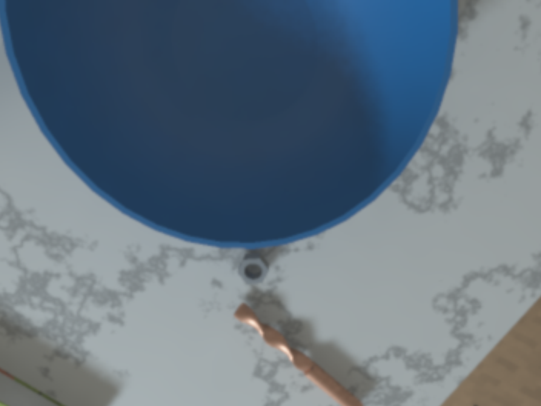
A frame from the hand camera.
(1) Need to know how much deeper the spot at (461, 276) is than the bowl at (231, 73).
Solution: 3.4 cm.
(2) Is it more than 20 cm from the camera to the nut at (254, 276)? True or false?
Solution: True.
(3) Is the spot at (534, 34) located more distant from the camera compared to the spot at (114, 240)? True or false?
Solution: False.
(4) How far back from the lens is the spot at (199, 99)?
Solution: 22.2 cm.
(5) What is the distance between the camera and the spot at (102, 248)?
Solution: 25.4 cm.
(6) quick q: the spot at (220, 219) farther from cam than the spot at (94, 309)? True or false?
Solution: False.
